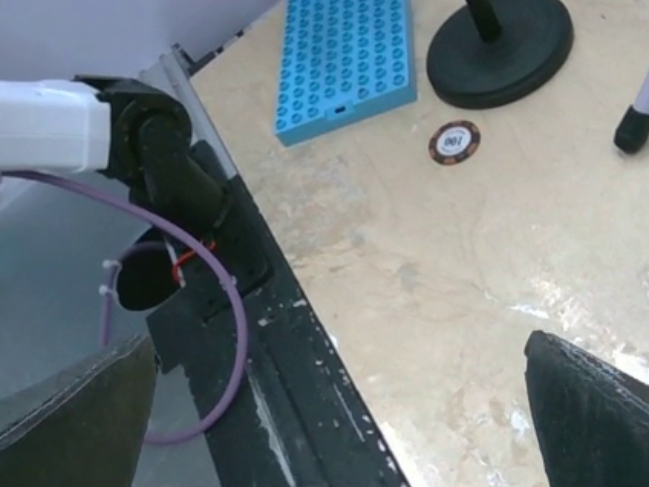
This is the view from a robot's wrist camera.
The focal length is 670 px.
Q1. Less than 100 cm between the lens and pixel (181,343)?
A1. Yep

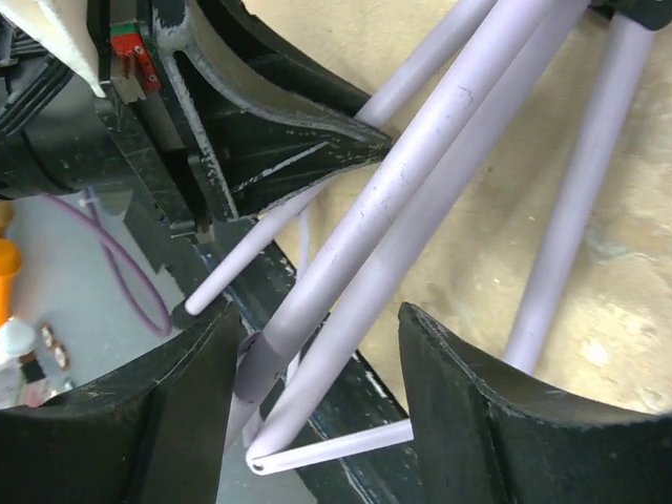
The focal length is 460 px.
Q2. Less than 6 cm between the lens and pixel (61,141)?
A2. Nope

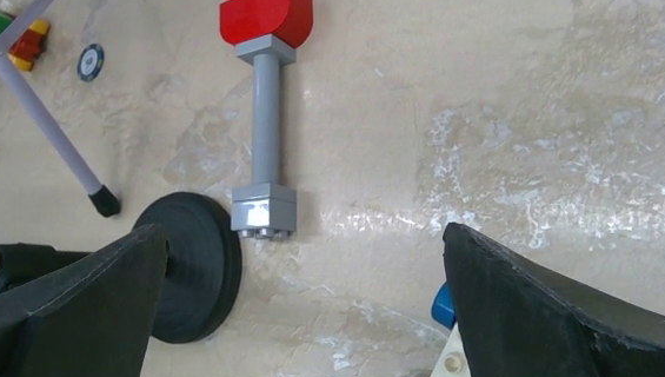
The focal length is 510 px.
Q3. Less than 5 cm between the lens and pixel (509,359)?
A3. Nope

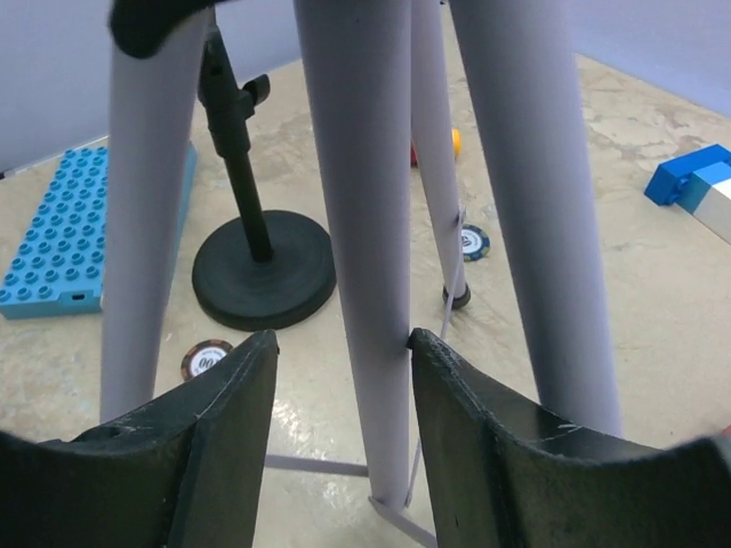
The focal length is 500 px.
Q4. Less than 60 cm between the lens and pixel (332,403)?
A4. Yep

